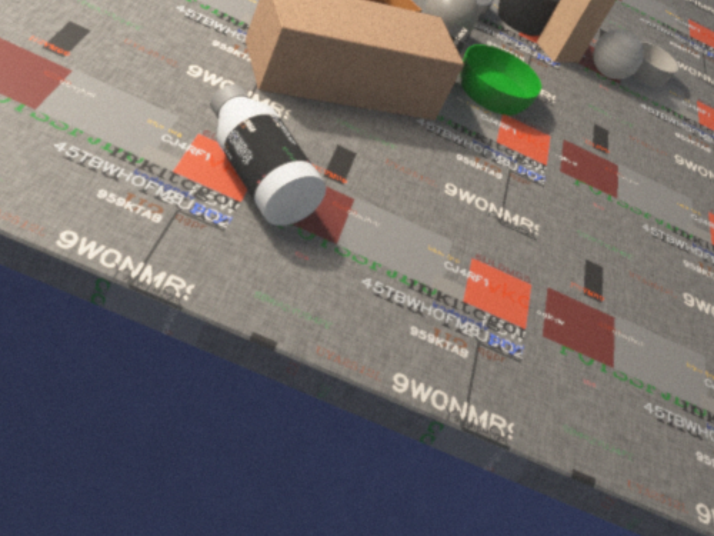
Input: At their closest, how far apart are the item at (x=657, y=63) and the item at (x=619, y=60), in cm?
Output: About 1.4 cm
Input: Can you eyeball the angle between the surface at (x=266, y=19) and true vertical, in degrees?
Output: About 0°
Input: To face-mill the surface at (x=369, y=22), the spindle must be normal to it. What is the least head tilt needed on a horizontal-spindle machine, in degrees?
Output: About 90°
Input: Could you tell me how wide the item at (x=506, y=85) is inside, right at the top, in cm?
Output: About 8.3 cm
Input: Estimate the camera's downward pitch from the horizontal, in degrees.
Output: About 40°
